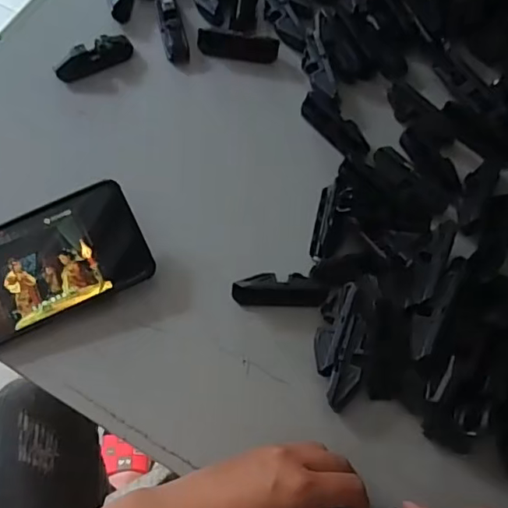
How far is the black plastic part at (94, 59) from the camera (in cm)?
47.7
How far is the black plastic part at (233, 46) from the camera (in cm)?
48.6
